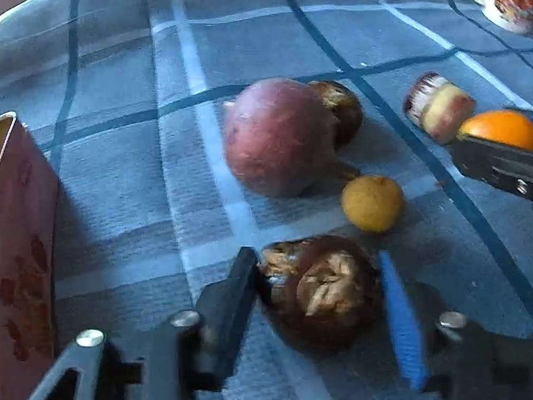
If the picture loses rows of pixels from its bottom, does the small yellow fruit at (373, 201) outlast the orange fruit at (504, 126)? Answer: no
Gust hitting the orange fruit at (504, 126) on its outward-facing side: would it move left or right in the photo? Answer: left
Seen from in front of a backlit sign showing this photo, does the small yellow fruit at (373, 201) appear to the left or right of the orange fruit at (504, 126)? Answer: left
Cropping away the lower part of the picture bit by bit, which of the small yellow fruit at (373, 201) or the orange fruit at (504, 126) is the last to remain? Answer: the orange fruit
